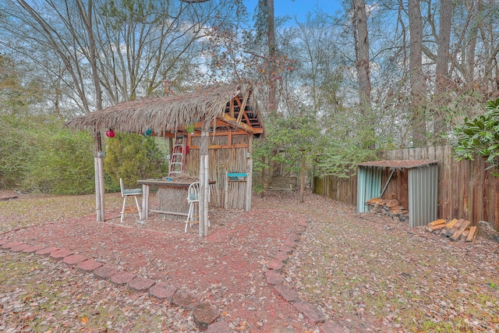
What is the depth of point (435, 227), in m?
4.191
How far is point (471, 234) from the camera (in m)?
3.717
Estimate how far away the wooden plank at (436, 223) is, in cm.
436.7
